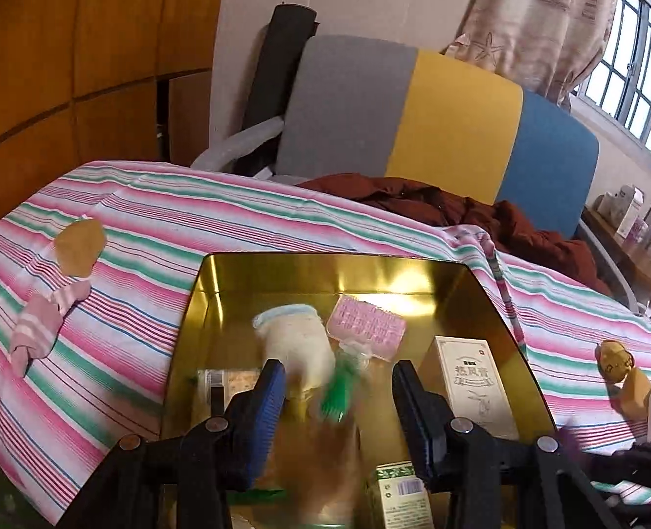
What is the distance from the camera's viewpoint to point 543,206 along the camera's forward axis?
839 millimetres

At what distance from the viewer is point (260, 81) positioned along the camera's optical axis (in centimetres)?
97.9

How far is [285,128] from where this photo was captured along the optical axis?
3.157 ft

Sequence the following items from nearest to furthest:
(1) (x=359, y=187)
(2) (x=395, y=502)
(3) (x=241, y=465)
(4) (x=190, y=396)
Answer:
1. (3) (x=241, y=465)
2. (2) (x=395, y=502)
3. (4) (x=190, y=396)
4. (1) (x=359, y=187)

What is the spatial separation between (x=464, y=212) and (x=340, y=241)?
59.8 cm

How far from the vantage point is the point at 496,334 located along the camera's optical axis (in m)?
0.247

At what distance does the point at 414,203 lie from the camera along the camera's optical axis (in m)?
0.681

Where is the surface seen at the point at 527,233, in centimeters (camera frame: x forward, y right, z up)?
(65.9, 52.8, 9.2)

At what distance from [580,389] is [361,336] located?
0.306 m

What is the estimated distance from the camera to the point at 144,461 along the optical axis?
0.058 metres

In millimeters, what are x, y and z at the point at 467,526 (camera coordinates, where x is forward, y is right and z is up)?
(37, 28, -51)

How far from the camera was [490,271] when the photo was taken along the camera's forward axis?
0.401 meters

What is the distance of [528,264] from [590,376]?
239 mm

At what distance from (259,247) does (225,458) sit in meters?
0.315

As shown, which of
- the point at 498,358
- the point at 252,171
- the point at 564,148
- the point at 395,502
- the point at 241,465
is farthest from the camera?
the point at 252,171

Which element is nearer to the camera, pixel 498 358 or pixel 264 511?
pixel 264 511

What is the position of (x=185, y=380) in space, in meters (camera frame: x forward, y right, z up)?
(0.190, -0.103, -0.082)

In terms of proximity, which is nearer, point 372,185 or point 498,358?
point 498,358

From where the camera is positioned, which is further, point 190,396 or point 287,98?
point 287,98

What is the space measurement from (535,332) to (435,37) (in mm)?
1111

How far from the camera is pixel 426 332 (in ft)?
0.968

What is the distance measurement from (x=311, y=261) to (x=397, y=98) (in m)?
0.796

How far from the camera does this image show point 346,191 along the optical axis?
2.228ft
